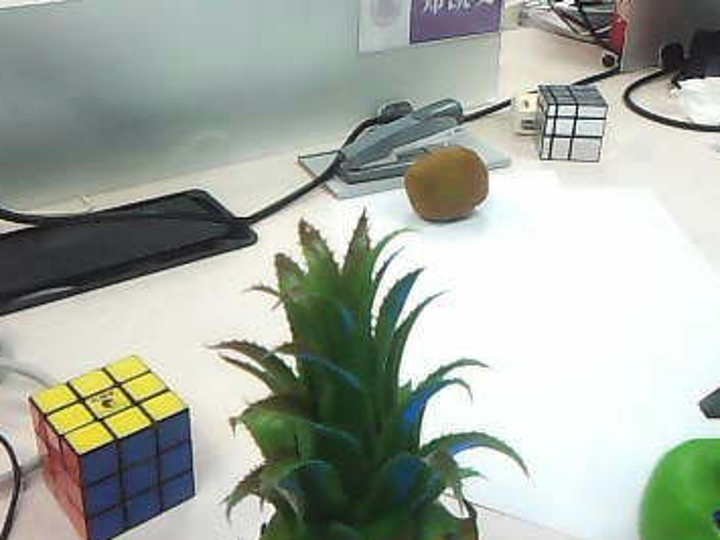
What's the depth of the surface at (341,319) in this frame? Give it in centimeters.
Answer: 26.9
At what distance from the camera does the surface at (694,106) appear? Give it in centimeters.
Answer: 97.3
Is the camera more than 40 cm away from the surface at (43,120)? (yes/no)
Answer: yes
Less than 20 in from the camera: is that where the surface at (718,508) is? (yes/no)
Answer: yes
